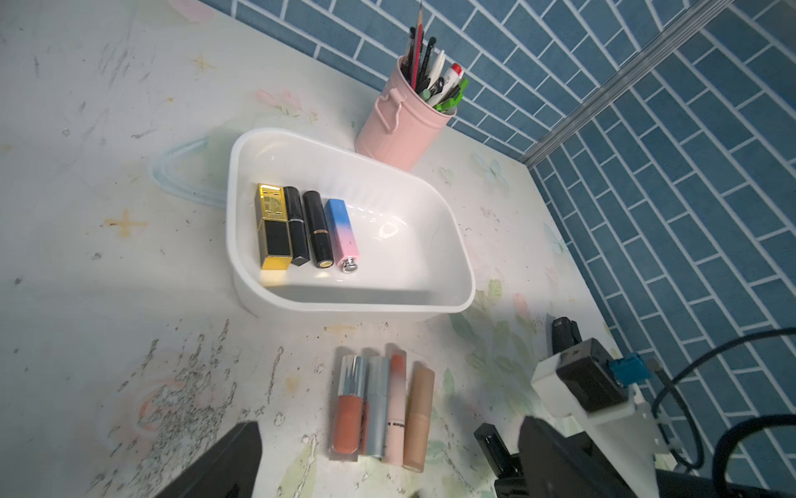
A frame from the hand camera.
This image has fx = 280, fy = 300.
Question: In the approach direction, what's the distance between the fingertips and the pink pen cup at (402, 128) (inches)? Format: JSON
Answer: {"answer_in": 12.7}

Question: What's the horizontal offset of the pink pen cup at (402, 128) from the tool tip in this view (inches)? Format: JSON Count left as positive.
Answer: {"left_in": -0.7}

